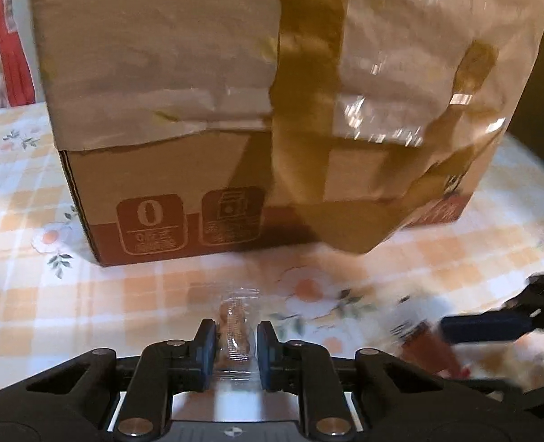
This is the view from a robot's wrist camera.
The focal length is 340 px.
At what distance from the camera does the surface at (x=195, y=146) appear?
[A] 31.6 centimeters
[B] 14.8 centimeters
B
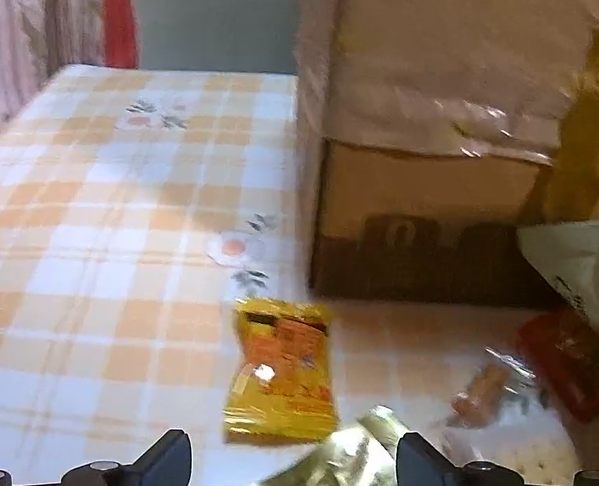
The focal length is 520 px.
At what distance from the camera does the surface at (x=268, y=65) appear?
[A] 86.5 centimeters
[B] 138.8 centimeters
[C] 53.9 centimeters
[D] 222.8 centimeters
B
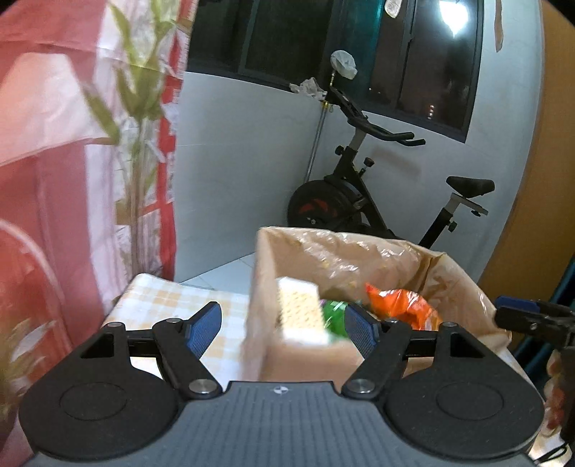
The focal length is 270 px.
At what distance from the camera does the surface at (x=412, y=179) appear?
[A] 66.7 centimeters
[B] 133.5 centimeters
B
